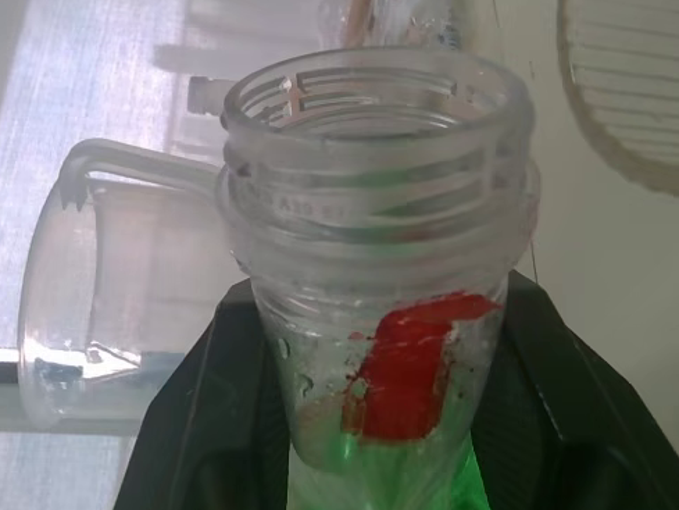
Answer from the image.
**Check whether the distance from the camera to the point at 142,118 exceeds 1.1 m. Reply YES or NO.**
NO.

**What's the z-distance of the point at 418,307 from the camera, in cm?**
6.1 cm, roughly.

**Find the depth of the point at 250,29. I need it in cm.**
Approximately 87.4 cm.

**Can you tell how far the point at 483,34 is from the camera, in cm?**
32.1 cm, roughly.

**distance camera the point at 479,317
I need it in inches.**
Roughly 2.5 in.

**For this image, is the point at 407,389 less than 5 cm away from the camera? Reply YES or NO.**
NO.

